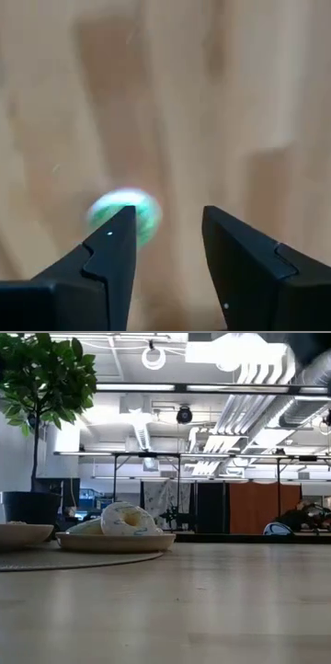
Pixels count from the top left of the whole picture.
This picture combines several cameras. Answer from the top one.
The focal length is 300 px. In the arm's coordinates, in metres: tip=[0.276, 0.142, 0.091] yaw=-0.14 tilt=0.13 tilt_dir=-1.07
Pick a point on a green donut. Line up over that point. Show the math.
Green donut: at (145, 213)
Spot straight below the gripper: (148, 123)
Offset right in the image ≈ -0.001 m
Offset up in the image ≈ -0.076 m
Image right, in the arm's axes = (cos(yaw), sin(yaw)) = (cos(-0.14), sin(-0.14)) = (0.990, -0.140)
Image up, in the arm's axes = (-sin(yaw), cos(yaw)) = (0.140, 0.990)
Move = offset right × image right + offset up × image up = -0.001 × (0.990, -0.140) + (-0.076) × (0.140, 0.990) = (-0.012, -0.075) m
Target = tip + move = (0.276, 0.142) + (-0.012, -0.075) = (0.264, 0.067) m
Distance to move = √((-0.012)² + (-0.075)²) = 0.076 m
Lined up before moving (within 0.02 m)? 0.076 ≥ 0.02, so no
